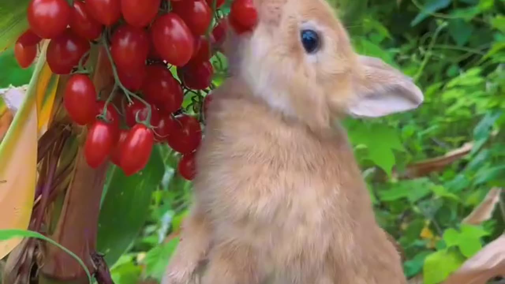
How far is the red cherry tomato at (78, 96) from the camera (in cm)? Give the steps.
Edges: (80, 73), (80, 125)
Physical span ≈ 3.6 cm
Apparent span = 125 - 73 = 52 px
Focal length ≈ 680 px
Depth = focal length · physical span / apparent span = 680 · 3.6 / 52 = 47.1 cm
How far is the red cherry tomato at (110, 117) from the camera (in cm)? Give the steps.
Edges: (97, 102), (119, 133)
Physical span ≈ 2.7 cm
Apparent span = √((119 - 97)² + (133 - 102)²) = 38 px
Depth = focal length · physical span / apparent span = 680 · 2.7 / 38 = 48.3 cm
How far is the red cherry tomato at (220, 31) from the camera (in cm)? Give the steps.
Edges: (223, 18), (216, 47)
Physical span ≈ 2.5 cm
Apparent span = √((223 - 216)² + (47 - 18)²) = 30 px
Depth = focal length · physical span / apparent span = 680 · 2.5 / 30 = 56.7 cm
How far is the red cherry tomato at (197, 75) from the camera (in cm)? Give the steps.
Edges: (178, 74), (213, 74)
Physical span ≈ 2.9 cm
Apparent span = 213 - 178 = 35 px
Depth = focal length · physical span / apparent span = 680 · 2.9 / 35 = 56.3 cm
